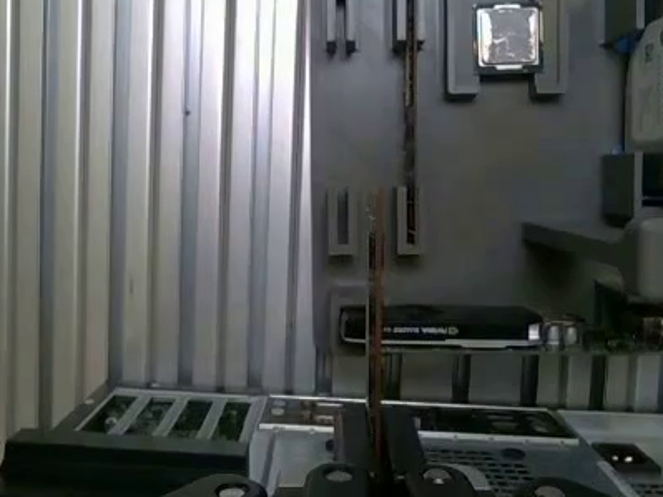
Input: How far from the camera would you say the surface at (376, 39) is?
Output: 348mm
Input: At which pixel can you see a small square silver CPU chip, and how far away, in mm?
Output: (507, 37), 336mm
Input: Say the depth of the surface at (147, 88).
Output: 354mm
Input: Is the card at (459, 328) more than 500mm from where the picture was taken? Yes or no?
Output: No
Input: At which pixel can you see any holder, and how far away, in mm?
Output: (459, 150), 353mm
